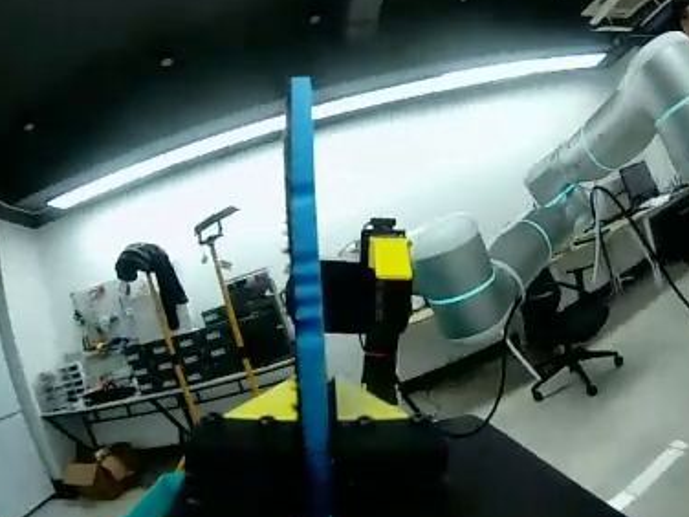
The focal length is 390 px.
the depth at the spot at pixel (x=301, y=94), in meters? about 0.10 meters
Work out how far the spot at pixel (x=94, y=48) is from the spot at pixel (x=301, y=94). In meters, please. about 3.29 meters
How far does the camera sit from the spot at pixel (x=94, y=48), in meters? about 2.23 meters
How far is the spot at pixel (x=264, y=4) from where the picture was taken, in meters? about 2.63 meters
distance camera the spot at pixel (x=275, y=211)
In meters, please. about 3.14 meters
From the spot at pixel (x=264, y=4), how far is the spot at pixel (x=116, y=169), in meters? about 1.85 meters
From the camera, how far is the spot at pixel (x=275, y=358), in meters? about 2.71 meters
